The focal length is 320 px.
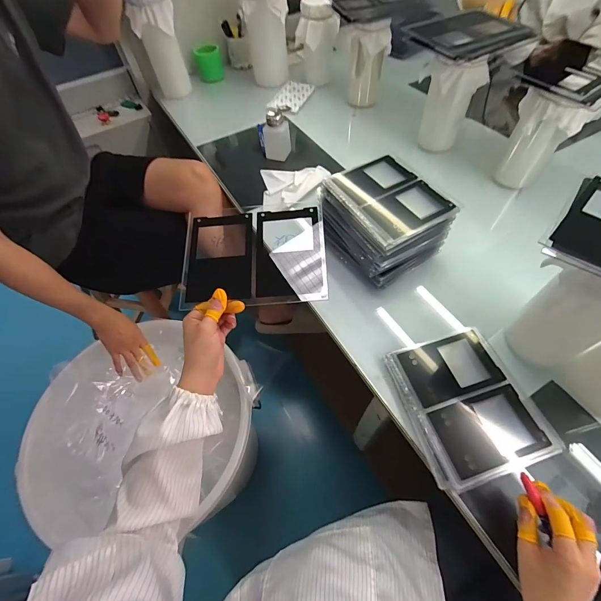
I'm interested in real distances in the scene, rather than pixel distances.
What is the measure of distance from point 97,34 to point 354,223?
0.710 metres

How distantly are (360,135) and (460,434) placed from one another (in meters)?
0.983

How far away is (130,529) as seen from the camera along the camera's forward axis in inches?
12.86

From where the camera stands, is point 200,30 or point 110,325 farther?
point 200,30

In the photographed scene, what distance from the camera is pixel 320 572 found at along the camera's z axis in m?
0.418

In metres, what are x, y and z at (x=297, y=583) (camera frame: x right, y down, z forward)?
(-0.004, 0.362, 0.405)

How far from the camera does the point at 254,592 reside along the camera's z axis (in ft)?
1.412

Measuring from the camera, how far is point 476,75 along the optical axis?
2.207 ft

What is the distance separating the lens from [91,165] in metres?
0.794

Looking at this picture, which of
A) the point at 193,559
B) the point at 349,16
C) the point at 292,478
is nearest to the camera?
the point at 349,16

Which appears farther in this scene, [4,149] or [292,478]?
[292,478]

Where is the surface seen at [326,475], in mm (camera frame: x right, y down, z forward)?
(98, 664, 1202)

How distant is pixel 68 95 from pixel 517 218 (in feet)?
4.928

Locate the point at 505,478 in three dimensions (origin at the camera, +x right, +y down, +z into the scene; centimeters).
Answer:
(29.5, 25.6, 45.6)

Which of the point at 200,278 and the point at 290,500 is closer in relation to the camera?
the point at 200,278

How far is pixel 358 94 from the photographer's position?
946 millimetres

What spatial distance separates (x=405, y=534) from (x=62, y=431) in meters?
0.786

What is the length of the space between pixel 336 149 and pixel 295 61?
390mm

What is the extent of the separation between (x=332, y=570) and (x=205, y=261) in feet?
1.936

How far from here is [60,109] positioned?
71.8 centimetres

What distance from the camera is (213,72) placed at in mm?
1108

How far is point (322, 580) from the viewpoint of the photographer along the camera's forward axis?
40.6 cm

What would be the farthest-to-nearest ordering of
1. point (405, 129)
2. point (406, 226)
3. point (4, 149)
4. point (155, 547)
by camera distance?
1. point (405, 129)
2. point (4, 149)
3. point (406, 226)
4. point (155, 547)
